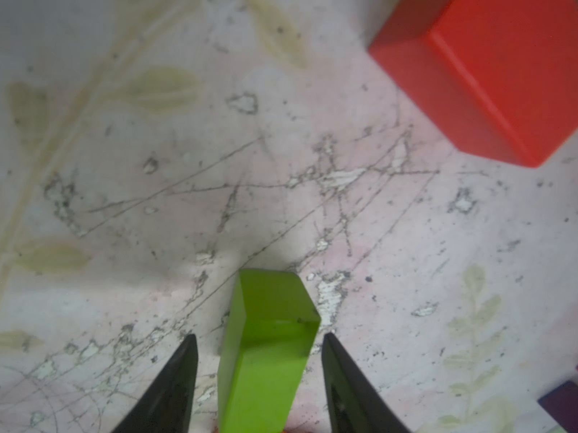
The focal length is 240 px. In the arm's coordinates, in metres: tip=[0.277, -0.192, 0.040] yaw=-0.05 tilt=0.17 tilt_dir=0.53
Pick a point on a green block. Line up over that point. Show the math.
Green block: at (273, 323)
Where the gripper would land: (260, 349)
Gap right in the image: about 0.004 m
Gap up in the image: about 0.013 m
Image right, in the arm's axes = (cos(yaw), sin(yaw)) = (cos(-0.05), sin(-0.05)) = (0.999, -0.050)
Image up, in the arm's axes = (-sin(yaw), cos(yaw)) = (0.050, 0.999)
Move = gap right * image right + gap up * image up = 0.004 * (0.999, -0.050) + 0.013 * (0.050, 0.999) = (0.005, 0.013) m
New position = tip + move = (0.277, -0.192) + (0.005, 0.013) = (0.282, -0.179) m
Distance to move = sqrt(0.005^2 + 0.013^2) = 0.014 m
Lined up before moving (within 0.02 m)? 0.014 < 0.02, so yes
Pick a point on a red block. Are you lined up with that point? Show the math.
Red block: at (501, 68)
Where the gripper would land: (260, 349)
Gap right in the image: about 0.064 m
Gap up in the image: about 0.090 m
Image right, in the arm's axes = (cos(yaw), sin(yaw)) = (cos(-0.05), sin(-0.05)) = (0.999, -0.050)
Image up, in the arm's axes = (-sin(yaw), cos(yaw)) = (0.050, 0.999)
Move = gap right * image right + gap up * image up = 0.064 * (0.999, -0.050) + 0.090 * (0.050, 0.999) = (0.068, 0.087) m
New position = tip + move = (0.277, -0.192) + (0.068, 0.087) = (0.345, -0.105) m
Distance to move = sqrt(0.068^2 + 0.087^2) = 0.110 m
Lined up (within 0.02 m)? 0.110 >= 0.02, so no
